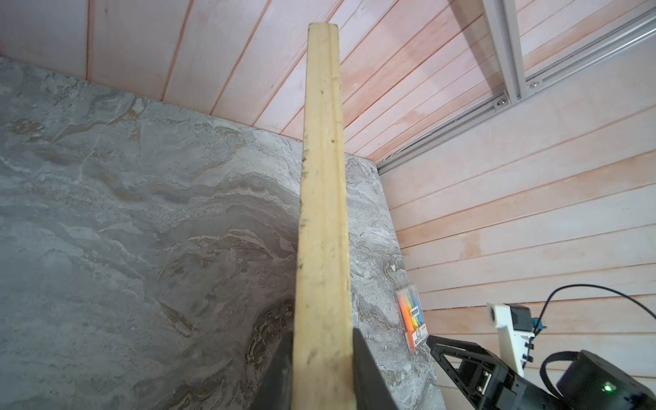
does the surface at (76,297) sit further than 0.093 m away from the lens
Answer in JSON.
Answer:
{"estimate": true}
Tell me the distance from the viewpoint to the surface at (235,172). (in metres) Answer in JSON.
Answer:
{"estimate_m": 0.378}
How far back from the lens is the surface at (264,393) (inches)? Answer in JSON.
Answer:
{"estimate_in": 2.5}
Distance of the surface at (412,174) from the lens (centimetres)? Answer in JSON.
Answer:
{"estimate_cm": 73.7}
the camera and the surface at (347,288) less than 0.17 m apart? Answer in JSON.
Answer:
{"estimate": true}
